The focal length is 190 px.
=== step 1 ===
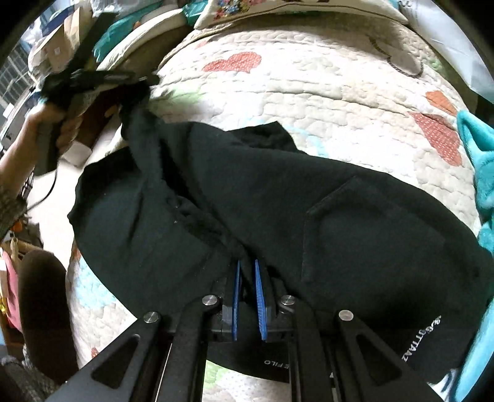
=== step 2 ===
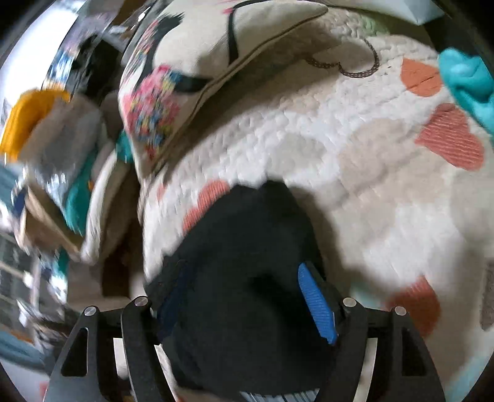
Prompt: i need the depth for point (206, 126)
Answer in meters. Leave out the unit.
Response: 0.252

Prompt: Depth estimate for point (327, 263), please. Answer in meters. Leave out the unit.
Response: 0.138

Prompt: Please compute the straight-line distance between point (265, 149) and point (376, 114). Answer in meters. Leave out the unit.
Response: 0.132

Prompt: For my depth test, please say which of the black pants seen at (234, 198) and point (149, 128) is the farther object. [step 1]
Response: point (149, 128)

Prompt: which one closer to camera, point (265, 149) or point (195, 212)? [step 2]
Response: point (265, 149)

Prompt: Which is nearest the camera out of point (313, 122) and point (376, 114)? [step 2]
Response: point (376, 114)

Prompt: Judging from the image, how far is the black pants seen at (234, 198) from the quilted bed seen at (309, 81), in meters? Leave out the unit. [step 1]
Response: 0.183

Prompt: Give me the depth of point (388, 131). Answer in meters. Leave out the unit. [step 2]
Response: 0.127

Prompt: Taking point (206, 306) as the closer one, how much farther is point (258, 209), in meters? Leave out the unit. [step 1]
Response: 0.064

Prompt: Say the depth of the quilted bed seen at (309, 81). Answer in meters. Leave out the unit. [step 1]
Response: 0.185

